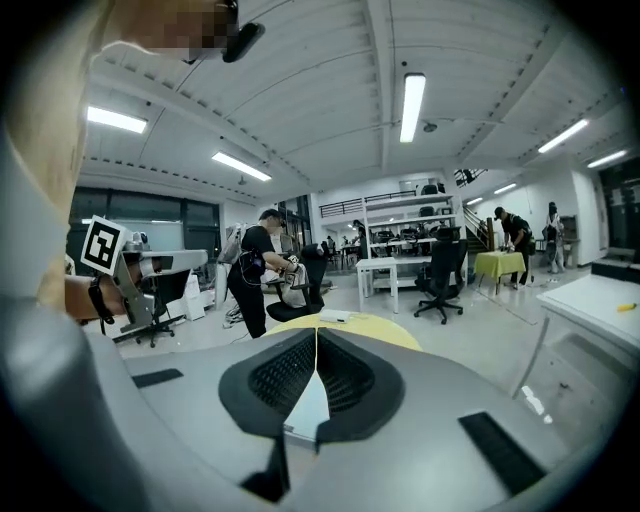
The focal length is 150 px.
hey which is further back, the surface at x=355, y=204 or the surface at x=365, y=129
[A] the surface at x=355, y=204
[B] the surface at x=365, y=129

A

camera to the surface at x=425, y=249 longer than camera to the surface at x=369, y=308?
[A] No
[B] Yes

B

is the camera less than 1.1 m away from the surface at x=251, y=137
[A] Yes
[B] No

B

The surface at x=246, y=210 vs the surface at x=406, y=286: is the first one farther from the camera?
[A] Yes
[B] No

A

